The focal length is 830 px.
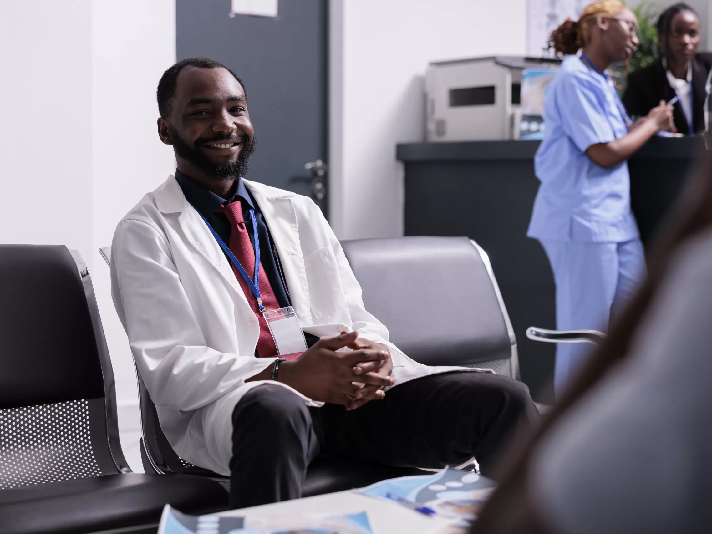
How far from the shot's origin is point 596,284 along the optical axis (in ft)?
8.99

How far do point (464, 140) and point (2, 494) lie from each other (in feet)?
9.03

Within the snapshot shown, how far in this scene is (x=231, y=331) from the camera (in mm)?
1569

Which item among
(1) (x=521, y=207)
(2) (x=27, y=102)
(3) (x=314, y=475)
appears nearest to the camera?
(3) (x=314, y=475)

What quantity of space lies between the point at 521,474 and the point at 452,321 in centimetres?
174

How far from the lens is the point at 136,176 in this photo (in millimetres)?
3133

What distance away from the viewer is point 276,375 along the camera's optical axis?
1488 mm

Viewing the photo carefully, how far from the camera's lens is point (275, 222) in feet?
5.93

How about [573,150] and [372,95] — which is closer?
[573,150]

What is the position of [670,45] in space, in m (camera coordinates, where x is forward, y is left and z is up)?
(3.39, -1.29, 0.91)

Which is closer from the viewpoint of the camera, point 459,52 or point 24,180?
point 24,180

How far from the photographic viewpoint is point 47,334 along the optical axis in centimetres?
158

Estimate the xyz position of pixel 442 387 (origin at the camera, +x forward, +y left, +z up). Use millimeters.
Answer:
(1555, -163, -226)

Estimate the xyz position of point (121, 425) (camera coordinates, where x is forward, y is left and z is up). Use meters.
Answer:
(3.08, 0.87, -0.59)

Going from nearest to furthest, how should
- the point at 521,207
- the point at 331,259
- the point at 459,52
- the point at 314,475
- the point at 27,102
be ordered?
the point at 314,475 < the point at 331,259 < the point at 27,102 < the point at 521,207 < the point at 459,52

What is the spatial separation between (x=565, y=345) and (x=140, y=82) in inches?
71.7

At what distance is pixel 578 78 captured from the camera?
2.73 m

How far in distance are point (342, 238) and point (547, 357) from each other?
3.58 ft

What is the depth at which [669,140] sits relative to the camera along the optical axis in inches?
108

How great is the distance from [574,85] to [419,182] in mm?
1301

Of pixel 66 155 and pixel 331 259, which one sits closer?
pixel 331 259

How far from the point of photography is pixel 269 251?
1.76 m

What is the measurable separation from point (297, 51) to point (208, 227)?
2.27 meters
